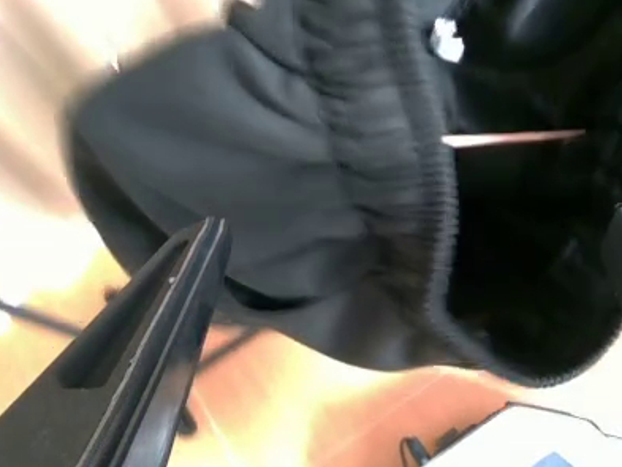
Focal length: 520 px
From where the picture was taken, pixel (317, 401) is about 118.0 cm away.
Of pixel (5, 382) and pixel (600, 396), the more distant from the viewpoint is pixel (5, 382).
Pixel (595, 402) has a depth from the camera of 108.1 cm.
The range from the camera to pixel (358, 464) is 110.8 cm.
